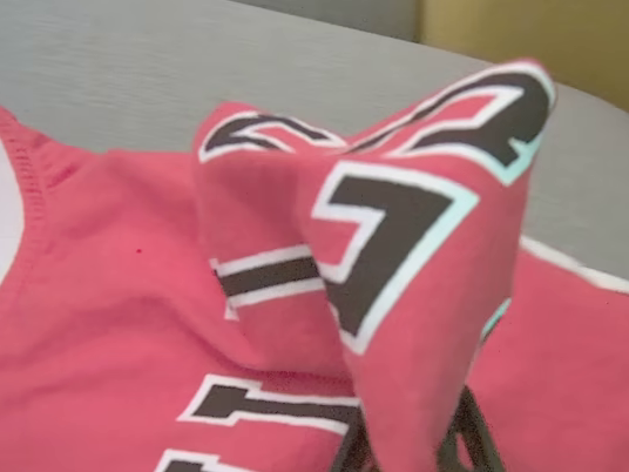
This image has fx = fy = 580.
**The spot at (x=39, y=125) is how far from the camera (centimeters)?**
Approximately 27.0 cm.

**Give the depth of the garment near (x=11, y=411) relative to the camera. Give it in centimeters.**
Approximately 18.4 cm.

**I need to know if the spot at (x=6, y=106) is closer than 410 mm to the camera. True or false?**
True.

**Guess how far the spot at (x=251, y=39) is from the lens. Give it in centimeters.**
Approximately 35.9 cm.

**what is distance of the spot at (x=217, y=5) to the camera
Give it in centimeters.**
Approximately 38.3 cm.

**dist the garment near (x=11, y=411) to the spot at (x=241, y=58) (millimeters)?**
Approximately 221 mm.

